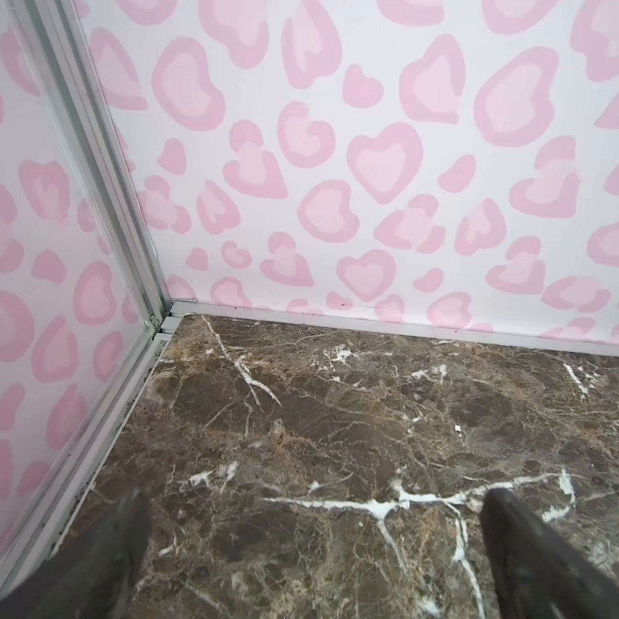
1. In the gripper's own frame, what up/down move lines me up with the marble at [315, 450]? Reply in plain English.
For the arm to point straight at the marble at [315, 450], its up/down shift in the end effector's frame is 176 mm down.
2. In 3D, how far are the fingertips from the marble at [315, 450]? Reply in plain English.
Measured at the fingertips, my distance to the marble at [315, 450] is 251 mm.
